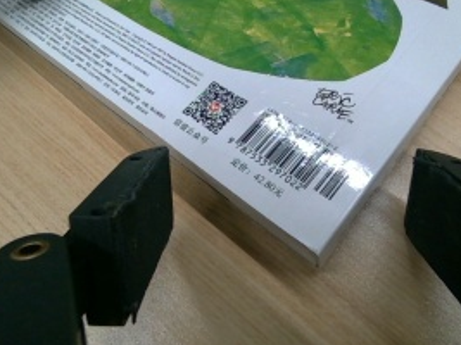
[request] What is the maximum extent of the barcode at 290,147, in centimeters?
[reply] ~2.7 cm
